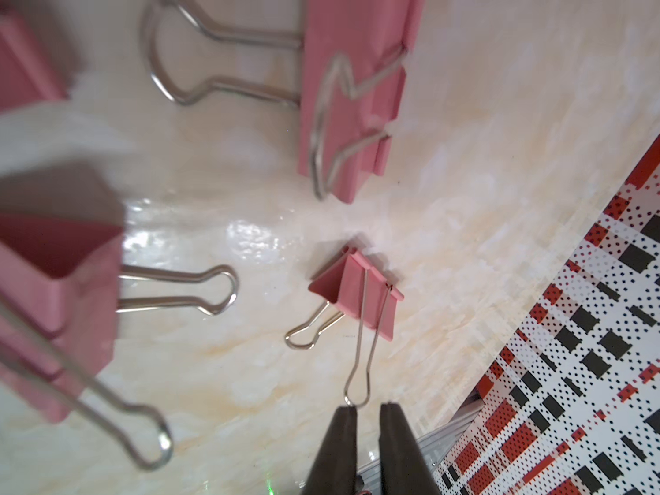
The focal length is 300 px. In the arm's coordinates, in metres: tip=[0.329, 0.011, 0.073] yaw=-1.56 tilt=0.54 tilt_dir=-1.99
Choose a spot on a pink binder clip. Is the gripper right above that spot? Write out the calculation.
Pink binder clip: pixel (31, 272)
Going straight down, the gripper lands at: (301, 296)
Gap right in the image ≈ -0.062 m
Gap up in the image ≈ 0.057 m
Image right, in the arm's axes = (cos(yaw), sin(yaw)) = (cos(-1.56), sin(-1.56)) = (0.011, -1.000)
Image up, in the arm's axes = (-sin(yaw), cos(yaw)) = (1.000, 0.011)
Move = gap right × image right + gap up × image up = -0.062 × (0.011, -1.000) + 0.057 × (1.000, 0.011) = (0.056, 0.063) m
Goal = tip + move = (0.329, 0.011) + (0.056, 0.063) = (0.385, 0.074) m
Length of the move = √(0.056² + 0.063²) = 0.084 m
Lined up (within 0.02 m)? 0.084 ≥ 0.02, so no
